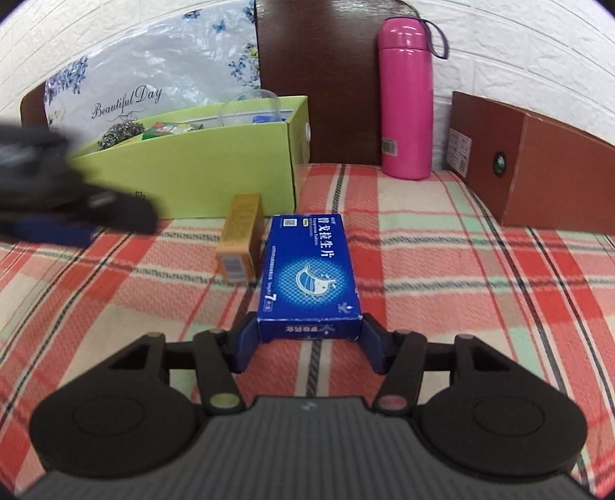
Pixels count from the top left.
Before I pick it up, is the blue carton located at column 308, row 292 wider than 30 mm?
Yes.

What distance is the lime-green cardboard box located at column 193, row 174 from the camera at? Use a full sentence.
The z-distance from the camera to the lime-green cardboard box located at column 193, row 174 is 24.1 cm.

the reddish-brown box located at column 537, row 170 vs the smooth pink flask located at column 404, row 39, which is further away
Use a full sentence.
Between the reddish-brown box located at column 537, row 170 and the smooth pink flask located at column 404, row 39, the object deeper in the scene is the smooth pink flask.

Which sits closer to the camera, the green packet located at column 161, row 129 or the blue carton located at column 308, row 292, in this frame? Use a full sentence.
Of the two, the green packet located at column 161, row 129 and the blue carton located at column 308, row 292, the one nearest the camera is the blue carton.

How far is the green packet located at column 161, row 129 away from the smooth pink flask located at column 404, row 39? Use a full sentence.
The direct distance between the green packet located at column 161, row 129 and the smooth pink flask located at column 404, row 39 works out to 29.1 cm.

